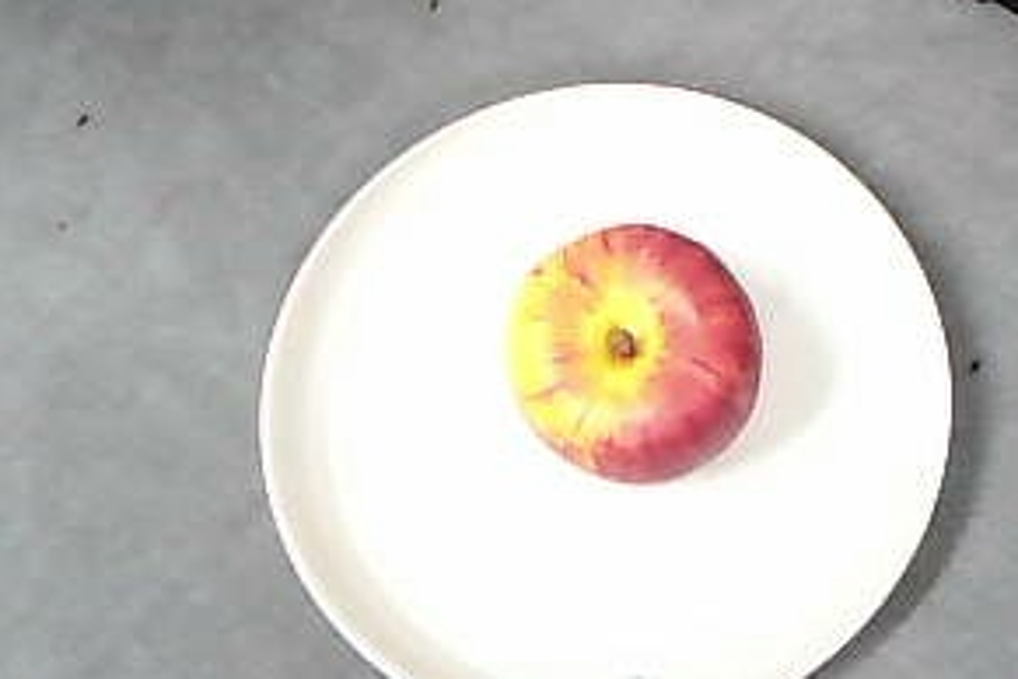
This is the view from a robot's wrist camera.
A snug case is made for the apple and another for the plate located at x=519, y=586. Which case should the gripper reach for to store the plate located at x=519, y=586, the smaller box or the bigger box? the bigger box
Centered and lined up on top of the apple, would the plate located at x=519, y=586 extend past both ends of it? yes
